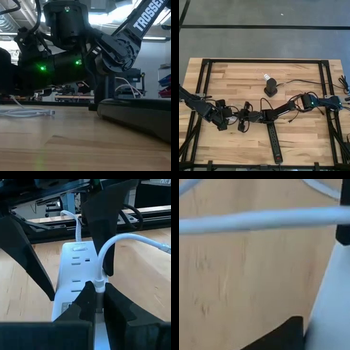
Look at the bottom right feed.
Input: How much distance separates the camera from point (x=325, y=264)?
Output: Looks like 14.8 centimeters.
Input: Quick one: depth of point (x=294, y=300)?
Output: The depth is 15.3 centimeters.
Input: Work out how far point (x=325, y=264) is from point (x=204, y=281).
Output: Just about 6.5 centimeters.
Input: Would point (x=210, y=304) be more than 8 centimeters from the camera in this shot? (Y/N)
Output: Y
